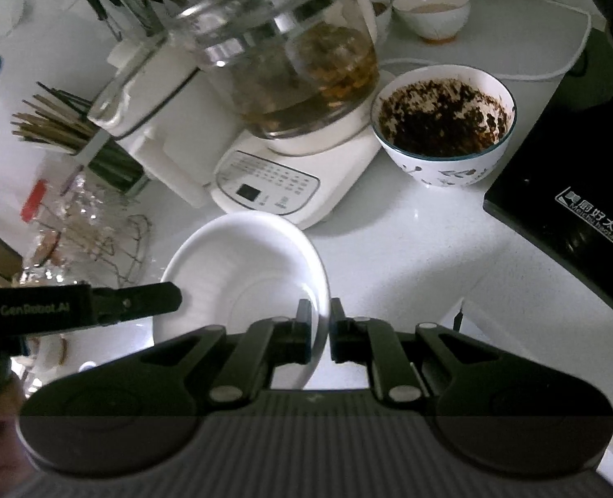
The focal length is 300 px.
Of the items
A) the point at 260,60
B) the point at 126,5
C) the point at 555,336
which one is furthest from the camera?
the point at 126,5

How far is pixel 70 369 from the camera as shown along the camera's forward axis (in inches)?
14.43

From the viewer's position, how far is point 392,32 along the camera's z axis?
384mm

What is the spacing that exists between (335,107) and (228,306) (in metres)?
0.18

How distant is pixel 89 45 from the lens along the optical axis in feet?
1.12

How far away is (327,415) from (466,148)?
25.8cm

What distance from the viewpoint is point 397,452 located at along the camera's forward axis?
4.1 cm

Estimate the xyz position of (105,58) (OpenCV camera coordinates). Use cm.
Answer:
(-36.9, -33.4, 37.5)

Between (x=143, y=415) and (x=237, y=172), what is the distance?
295mm

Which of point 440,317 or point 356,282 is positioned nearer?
point 440,317

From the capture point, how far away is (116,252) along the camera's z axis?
1.218ft

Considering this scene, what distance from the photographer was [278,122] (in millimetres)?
246

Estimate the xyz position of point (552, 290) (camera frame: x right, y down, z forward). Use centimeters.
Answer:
(17.7, 3.4, 16.5)

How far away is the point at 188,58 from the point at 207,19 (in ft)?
0.42

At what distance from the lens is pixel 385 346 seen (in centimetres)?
7.9

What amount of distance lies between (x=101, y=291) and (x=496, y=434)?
144 millimetres

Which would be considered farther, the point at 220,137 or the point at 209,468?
the point at 220,137

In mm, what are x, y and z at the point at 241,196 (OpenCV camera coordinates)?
(-65, -52, 293)

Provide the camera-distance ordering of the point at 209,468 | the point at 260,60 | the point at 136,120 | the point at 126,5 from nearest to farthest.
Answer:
the point at 209,468, the point at 260,60, the point at 136,120, the point at 126,5

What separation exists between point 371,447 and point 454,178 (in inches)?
7.78

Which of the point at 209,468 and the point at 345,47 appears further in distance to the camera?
the point at 345,47

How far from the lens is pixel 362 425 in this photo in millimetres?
48

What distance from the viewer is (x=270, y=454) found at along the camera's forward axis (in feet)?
0.14
